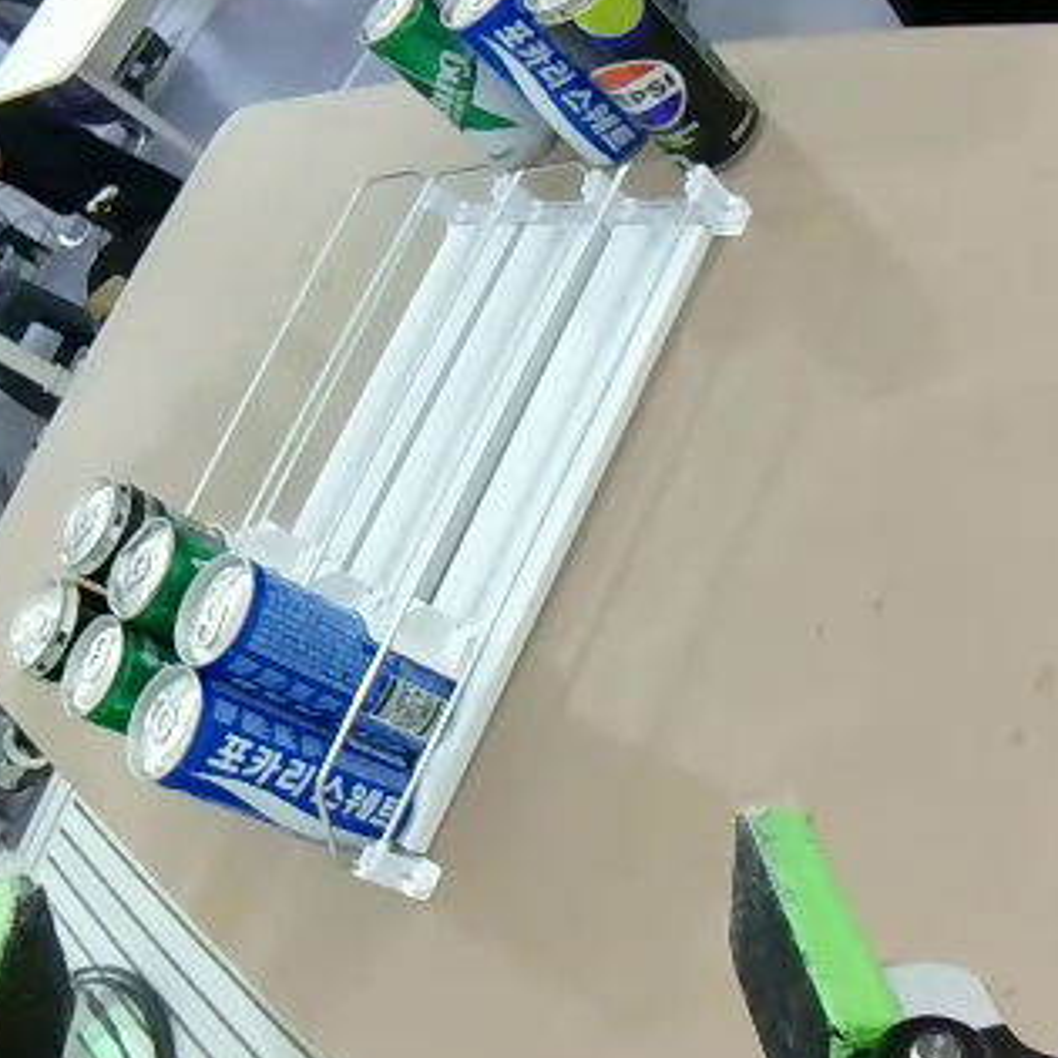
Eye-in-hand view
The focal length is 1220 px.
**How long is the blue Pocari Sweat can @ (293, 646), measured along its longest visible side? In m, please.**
Around 0.132 m

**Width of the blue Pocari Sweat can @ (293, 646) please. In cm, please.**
Around 5.1 cm

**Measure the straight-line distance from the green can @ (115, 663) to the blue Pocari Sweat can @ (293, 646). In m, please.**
Around 0.101 m

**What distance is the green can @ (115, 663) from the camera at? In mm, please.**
Around 550 mm

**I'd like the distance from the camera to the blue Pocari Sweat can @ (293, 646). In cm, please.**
Around 51.0 cm

